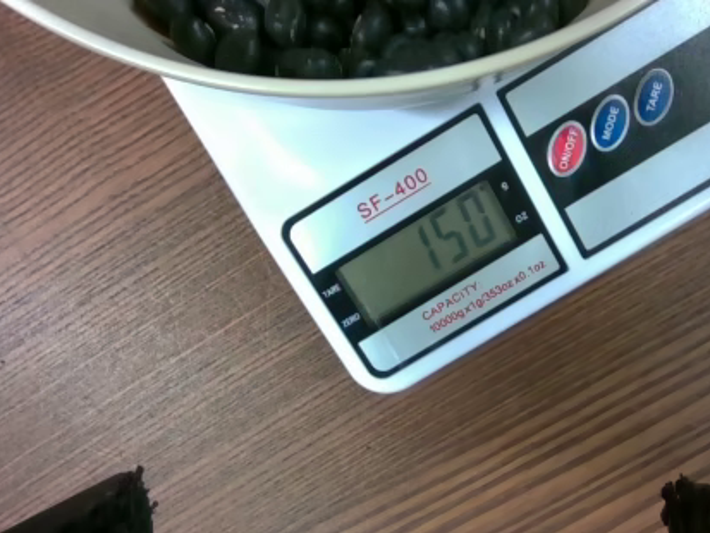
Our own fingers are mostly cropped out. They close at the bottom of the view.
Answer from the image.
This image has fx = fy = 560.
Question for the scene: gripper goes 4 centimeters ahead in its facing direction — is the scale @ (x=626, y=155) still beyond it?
Yes.

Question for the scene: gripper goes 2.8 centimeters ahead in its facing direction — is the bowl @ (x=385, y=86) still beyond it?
No.

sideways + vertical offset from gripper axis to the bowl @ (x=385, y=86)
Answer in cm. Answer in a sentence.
You'd move 0.4 centimeters to the left and 6.6 centimeters up.

